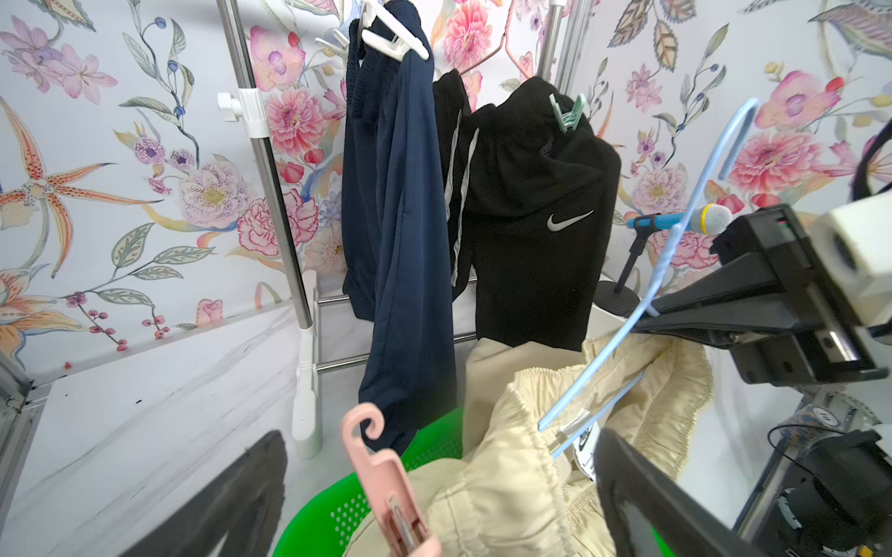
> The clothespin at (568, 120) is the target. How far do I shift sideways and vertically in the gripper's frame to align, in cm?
15.0 to the right, then 7.0 up
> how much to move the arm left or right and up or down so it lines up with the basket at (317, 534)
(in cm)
12.4 to the left, then 27.3 down
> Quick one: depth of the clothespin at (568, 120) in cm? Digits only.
37.0
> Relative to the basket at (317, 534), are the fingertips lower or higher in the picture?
higher
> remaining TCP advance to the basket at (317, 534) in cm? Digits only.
10.5
